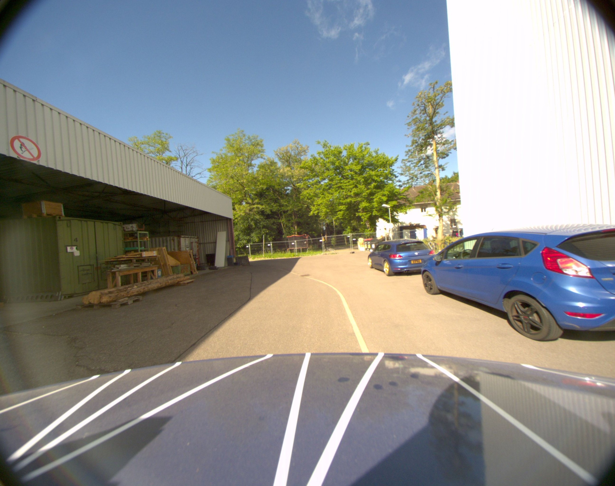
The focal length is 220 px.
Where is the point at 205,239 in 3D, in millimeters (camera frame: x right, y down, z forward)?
(-8682, -482, 18119)

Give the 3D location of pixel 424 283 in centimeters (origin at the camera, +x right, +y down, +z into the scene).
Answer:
(291, 96, 543)

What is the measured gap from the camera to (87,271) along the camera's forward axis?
8318 millimetres

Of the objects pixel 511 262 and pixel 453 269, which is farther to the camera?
pixel 453 269

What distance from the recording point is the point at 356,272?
449 inches

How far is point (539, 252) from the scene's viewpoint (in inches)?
111

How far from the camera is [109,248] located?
30.1 feet

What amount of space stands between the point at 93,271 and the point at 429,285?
1180cm

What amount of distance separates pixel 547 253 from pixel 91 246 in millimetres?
12848

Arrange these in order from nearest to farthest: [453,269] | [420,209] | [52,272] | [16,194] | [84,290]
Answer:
1. [453,269]
2. [52,272]
3. [84,290]
4. [16,194]
5. [420,209]

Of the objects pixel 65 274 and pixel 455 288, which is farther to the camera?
pixel 65 274

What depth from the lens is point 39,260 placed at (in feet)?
24.2

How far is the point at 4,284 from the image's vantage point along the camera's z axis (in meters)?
7.46

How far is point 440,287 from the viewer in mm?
4675

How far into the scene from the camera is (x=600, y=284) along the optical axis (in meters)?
2.28

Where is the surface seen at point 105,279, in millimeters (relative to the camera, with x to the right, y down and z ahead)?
(-7375, 1223, 7851)

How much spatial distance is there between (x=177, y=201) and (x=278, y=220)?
1245 inches

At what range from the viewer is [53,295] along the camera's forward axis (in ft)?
24.1

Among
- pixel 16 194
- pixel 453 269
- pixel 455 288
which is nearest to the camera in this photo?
pixel 455 288

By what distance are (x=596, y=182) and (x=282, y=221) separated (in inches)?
1510

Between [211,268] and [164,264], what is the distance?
13.1 ft

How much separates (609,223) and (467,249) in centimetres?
479

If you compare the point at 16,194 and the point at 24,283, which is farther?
the point at 16,194
